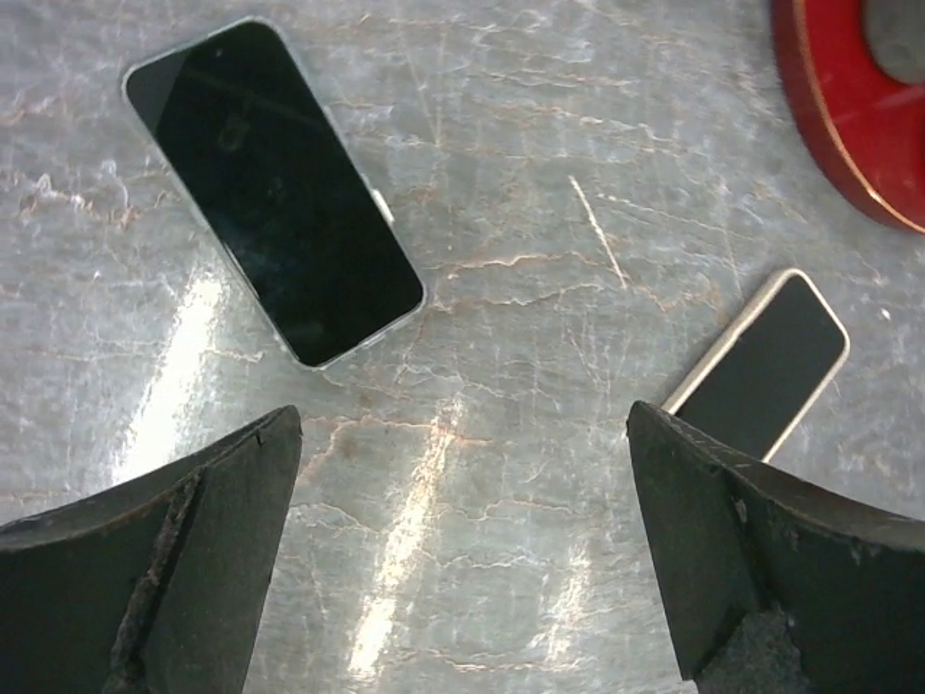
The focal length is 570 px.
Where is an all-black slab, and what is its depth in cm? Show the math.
Position in the image: (276, 190)
Edge pixels: (188, 45), (378, 336)
Apparent span = sqrt((378 - 188)^2 + (336 - 45)^2) = 348 px
Real span ≈ 14.7 cm
Depth = focal length * real span / apparent span = 570 * 14.7 / 348 = 24.1 cm
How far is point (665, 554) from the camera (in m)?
0.121
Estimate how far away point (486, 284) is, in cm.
29.5
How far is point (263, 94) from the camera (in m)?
0.246
